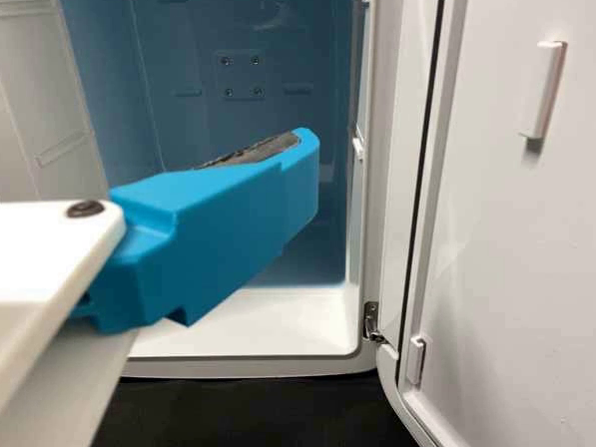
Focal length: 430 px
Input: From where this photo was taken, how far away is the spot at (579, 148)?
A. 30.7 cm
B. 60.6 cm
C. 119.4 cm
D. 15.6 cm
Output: D
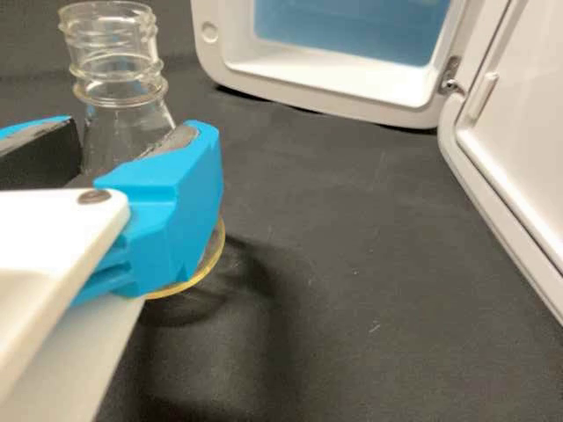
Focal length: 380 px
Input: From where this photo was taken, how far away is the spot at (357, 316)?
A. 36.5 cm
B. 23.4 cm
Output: B
